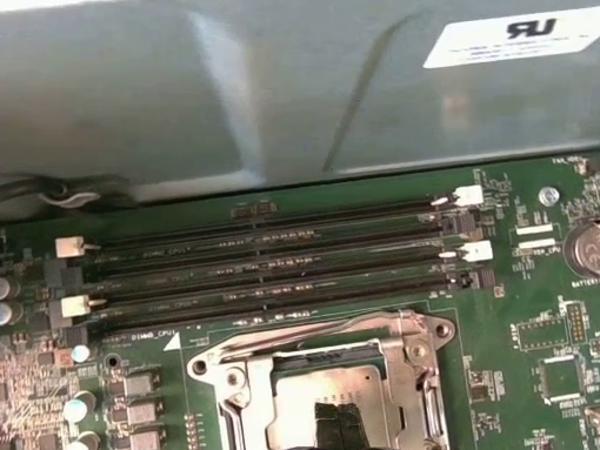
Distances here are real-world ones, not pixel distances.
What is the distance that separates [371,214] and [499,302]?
62mm

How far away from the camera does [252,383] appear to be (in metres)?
0.168

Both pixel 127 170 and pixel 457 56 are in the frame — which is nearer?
pixel 457 56

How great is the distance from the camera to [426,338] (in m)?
0.174

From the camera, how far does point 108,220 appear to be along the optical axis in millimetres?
179

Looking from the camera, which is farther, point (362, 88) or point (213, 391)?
point (213, 391)

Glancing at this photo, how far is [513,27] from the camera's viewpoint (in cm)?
7.3

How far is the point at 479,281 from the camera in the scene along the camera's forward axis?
165 mm

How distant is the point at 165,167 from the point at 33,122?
0.054 m

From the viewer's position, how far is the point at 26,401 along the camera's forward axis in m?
0.172

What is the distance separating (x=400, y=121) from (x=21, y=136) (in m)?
0.090

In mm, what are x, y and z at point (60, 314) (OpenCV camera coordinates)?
(-87, 33, 170)

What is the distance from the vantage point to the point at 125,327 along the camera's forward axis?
17.4 cm

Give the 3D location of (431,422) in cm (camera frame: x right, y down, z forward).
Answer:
(4.9, 7.4, 17.0)

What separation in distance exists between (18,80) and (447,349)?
16.3 centimetres

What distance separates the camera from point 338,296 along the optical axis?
0.582 ft

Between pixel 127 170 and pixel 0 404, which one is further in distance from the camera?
pixel 0 404
